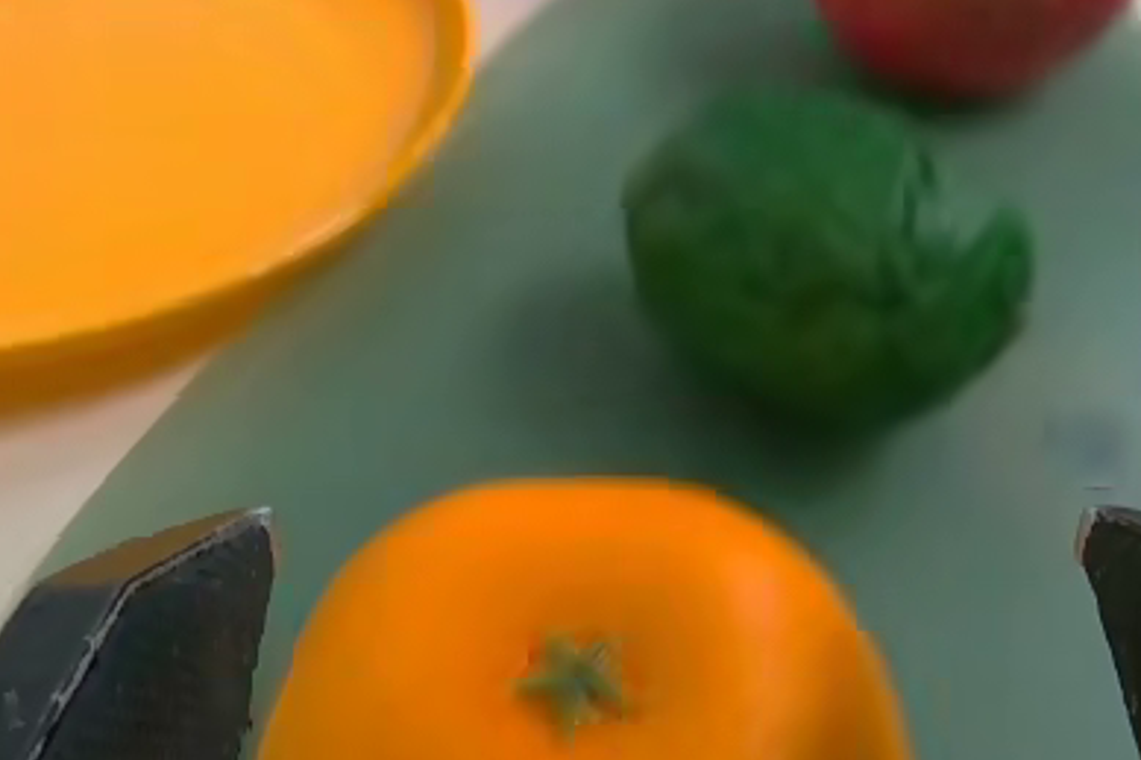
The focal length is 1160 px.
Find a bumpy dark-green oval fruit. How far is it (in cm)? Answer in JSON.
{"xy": [819, 265], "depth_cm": 17.2}
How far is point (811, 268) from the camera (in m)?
0.172
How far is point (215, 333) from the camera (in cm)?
22.6
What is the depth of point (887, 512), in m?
0.202
